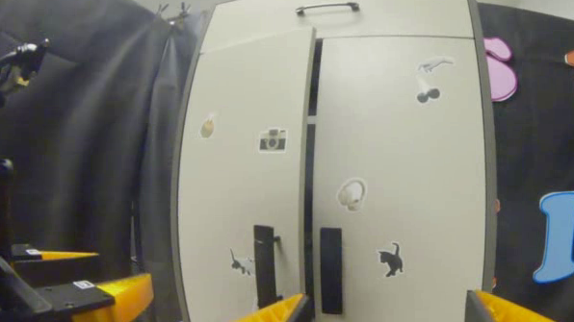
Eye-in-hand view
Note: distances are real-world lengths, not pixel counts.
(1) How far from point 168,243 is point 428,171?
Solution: approx. 74.8 cm
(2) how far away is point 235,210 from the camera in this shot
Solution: approx. 42.7 cm
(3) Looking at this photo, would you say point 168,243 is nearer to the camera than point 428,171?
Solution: no
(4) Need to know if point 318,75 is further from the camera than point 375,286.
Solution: yes
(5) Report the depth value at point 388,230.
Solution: approx. 38.5 cm
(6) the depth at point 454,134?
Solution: approx. 37.9 cm
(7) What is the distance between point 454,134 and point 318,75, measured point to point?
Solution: approx. 22.2 cm
